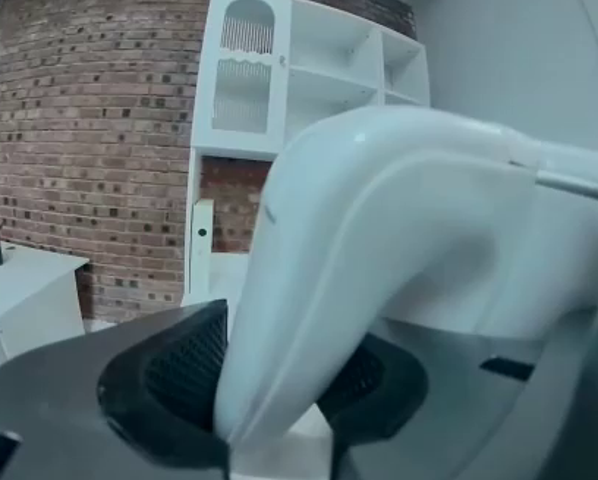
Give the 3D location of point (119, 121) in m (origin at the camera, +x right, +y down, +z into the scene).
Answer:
(-0.820, -0.518, 0.712)

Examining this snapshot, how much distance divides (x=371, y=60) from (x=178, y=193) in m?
1.069

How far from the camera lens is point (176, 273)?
39.16 inches

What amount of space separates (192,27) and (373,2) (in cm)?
121.8

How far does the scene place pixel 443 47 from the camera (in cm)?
97.3

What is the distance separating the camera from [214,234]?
3.325 ft

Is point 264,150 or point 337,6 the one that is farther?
point 337,6

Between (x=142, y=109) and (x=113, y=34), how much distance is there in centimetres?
48.7

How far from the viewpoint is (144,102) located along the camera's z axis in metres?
0.730

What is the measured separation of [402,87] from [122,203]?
1545mm

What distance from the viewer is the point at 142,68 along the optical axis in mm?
675

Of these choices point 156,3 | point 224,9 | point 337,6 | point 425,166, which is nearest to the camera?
point 425,166

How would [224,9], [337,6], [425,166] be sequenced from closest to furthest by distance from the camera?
[425,166]
[224,9]
[337,6]

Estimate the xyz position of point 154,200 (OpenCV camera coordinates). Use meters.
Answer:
(-0.658, -0.160, 0.872)

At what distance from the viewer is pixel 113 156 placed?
29.46 inches

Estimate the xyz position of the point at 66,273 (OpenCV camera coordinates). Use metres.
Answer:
(-0.957, 0.206, 0.653)

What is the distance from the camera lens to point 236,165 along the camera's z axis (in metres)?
0.960

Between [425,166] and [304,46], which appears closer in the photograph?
[425,166]

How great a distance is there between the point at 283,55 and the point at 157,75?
2.094 feet

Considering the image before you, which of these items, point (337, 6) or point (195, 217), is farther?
point (337, 6)

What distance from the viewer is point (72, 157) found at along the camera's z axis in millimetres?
669

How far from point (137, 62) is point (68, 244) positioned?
986 millimetres

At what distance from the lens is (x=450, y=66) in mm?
978
